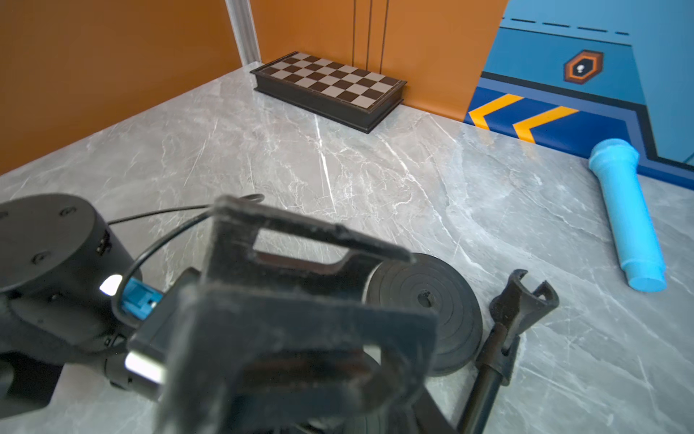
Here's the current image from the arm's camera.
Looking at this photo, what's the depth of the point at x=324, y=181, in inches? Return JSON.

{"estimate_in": 14.9}

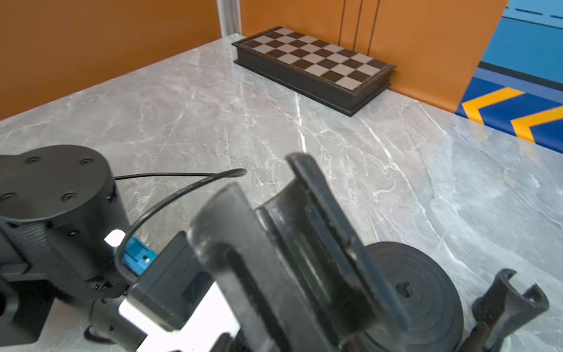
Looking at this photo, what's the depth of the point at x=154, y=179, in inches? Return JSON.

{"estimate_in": 14.9}

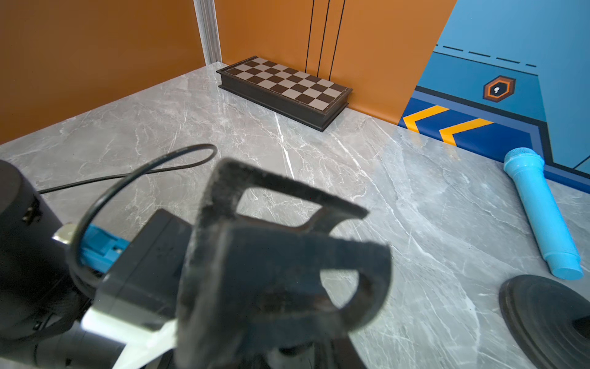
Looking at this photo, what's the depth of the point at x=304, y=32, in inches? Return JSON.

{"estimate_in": 20.4}

